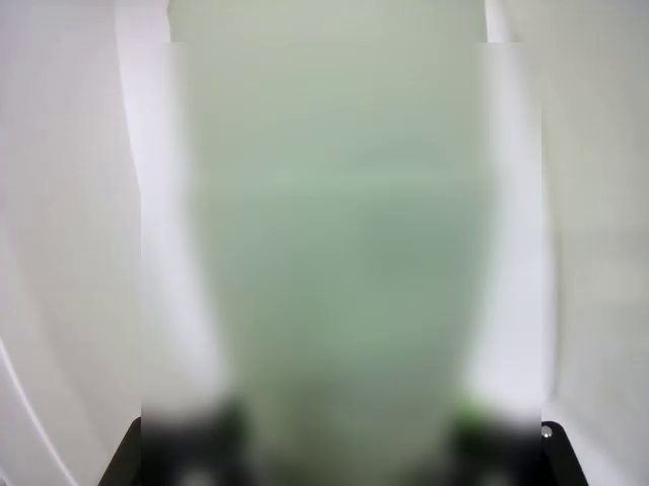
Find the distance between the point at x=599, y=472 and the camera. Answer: 9.3 in
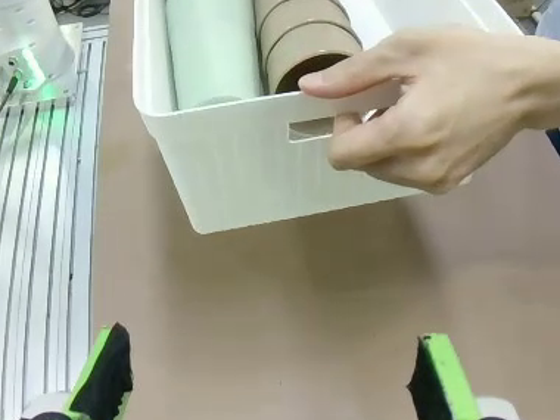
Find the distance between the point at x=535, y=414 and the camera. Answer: 17.9 in
